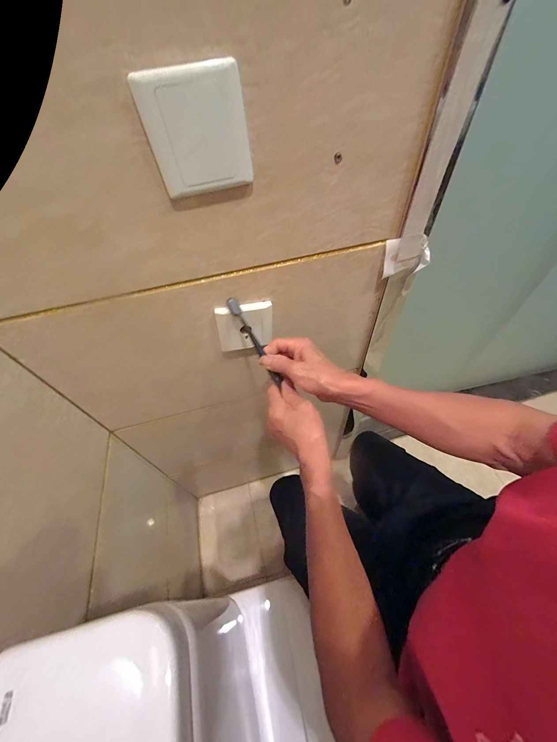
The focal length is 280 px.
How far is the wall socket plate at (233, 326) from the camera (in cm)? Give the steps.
Opposite edges: (216, 325), (272, 325)
Actual size ≈ 8.5 cm
Size in the image = 272 − 216 = 56 px
Distance from the camera = focal length × actual size ÷ size in the image = 280 × 8.5 ÷ 56 = 42.5 cm
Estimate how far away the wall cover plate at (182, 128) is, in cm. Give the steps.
Opposite edges: (180, 64), (203, 194)
Actual size ≈ 11.2 cm
Size in the image = √((203 − 180)² + (194 − 64)²) = 132 px
Distance from the camera = focal length × actual size ÷ size in the image = 280 × 11.2 ÷ 132 = 23.8 cm
